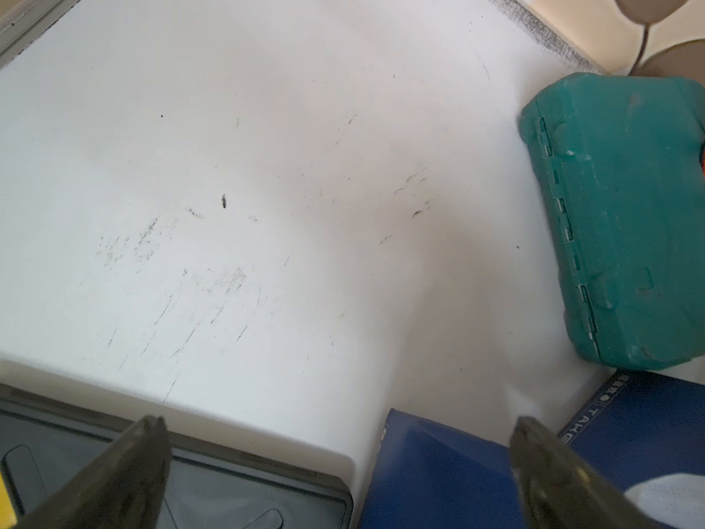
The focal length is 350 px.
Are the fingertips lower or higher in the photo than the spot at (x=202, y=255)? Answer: Lower
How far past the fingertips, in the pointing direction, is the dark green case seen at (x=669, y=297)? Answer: 0.170 m
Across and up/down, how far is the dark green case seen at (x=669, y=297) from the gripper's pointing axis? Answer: Right: 0.269 m, down: 0.081 m
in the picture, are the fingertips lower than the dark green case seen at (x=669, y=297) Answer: Yes
